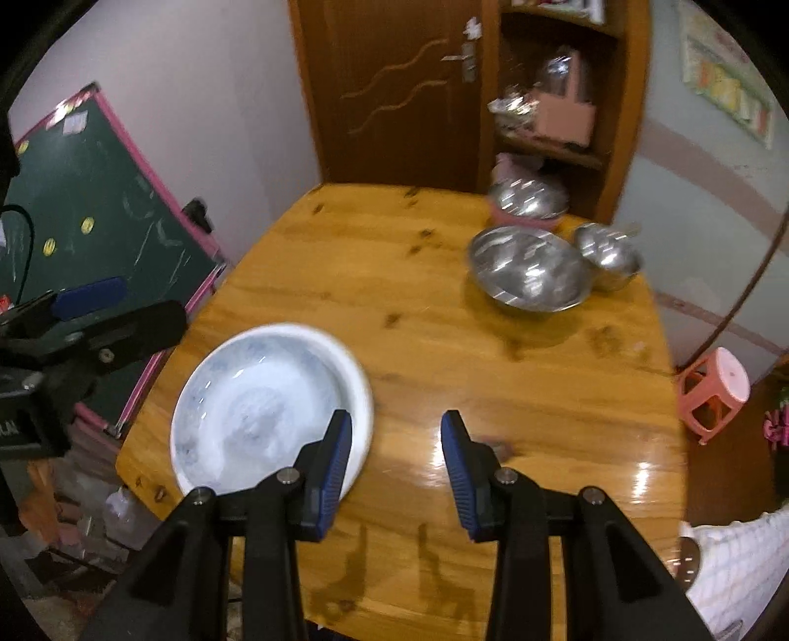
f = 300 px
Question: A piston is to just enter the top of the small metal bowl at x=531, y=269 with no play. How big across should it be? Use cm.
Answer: 13.8

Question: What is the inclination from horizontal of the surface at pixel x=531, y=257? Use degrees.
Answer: 43

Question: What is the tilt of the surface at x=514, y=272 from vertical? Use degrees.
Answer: 63

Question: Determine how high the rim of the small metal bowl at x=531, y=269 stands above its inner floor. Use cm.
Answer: 4.4

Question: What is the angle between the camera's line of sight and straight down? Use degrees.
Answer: 40

